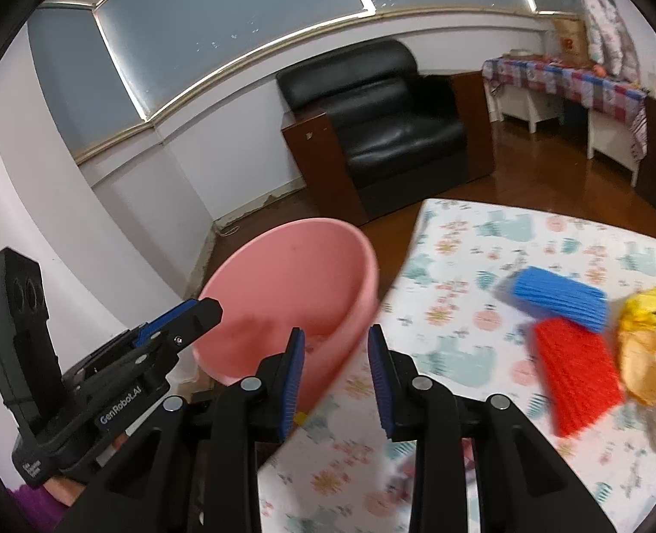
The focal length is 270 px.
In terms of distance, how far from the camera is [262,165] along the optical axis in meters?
1.663

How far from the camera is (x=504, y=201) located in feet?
3.136

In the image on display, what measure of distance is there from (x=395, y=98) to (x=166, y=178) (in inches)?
56.36

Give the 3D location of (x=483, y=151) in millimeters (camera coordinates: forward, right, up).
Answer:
(987, 713, 532)

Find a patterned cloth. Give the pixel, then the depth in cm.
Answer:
[497, 241], 23.6 cm

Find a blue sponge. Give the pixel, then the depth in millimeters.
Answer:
(557, 296), 146 millimeters

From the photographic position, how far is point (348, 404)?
7.28 inches

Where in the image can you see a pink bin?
[291,284]

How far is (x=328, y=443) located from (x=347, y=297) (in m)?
0.243

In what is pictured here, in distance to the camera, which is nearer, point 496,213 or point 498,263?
point 498,263

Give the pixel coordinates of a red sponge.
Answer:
(576,370)

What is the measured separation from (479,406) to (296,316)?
367 millimetres

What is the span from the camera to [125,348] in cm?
13.7

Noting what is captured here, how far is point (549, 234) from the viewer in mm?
206

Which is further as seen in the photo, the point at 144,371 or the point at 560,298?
the point at 560,298

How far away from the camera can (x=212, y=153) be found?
1.534m

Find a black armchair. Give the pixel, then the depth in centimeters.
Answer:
(394, 125), 107.3 centimeters

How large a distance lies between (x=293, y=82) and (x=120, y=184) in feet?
3.480

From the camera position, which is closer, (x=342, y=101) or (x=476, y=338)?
(x=476, y=338)

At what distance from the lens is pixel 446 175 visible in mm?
1056

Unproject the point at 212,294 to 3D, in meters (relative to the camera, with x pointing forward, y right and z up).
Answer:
(0.321, -0.151, -0.037)

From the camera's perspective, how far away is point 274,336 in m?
0.402
